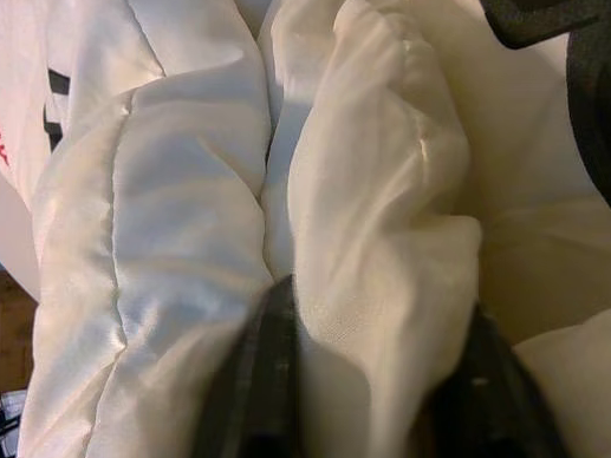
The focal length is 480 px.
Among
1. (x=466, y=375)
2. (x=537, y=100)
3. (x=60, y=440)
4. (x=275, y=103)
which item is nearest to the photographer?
(x=466, y=375)

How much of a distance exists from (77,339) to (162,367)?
0.030 meters

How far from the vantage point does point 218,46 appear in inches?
6.11

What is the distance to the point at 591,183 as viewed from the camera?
10.2cm

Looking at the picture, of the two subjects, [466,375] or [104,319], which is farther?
[104,319]

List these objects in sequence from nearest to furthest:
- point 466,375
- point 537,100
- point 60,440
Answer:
point 466,375 < point 60,440 < point 537,100

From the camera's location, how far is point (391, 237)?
0.070 meters

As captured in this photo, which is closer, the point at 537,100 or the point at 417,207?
the point at 417,207

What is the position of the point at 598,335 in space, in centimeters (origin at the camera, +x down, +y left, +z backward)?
(1.6, -4.5, -7.1)

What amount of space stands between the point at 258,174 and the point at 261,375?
0.248 ft

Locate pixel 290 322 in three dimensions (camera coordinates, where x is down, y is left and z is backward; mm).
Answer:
(14, 2, -74)

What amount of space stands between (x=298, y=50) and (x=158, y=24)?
0.057 meters

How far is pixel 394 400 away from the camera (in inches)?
2.42

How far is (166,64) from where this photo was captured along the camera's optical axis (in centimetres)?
15.6

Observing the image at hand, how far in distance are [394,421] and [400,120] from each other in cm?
5.1

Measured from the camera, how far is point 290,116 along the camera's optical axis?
131 mm

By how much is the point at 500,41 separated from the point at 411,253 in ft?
0.247

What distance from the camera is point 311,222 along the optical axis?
0.077 m

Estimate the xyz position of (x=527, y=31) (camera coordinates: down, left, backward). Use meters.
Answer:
(-0.046, -0.051, -0.110)

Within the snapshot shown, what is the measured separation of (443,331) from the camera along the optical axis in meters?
0.064

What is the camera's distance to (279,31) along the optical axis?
13.9 cm

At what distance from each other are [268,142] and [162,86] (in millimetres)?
34
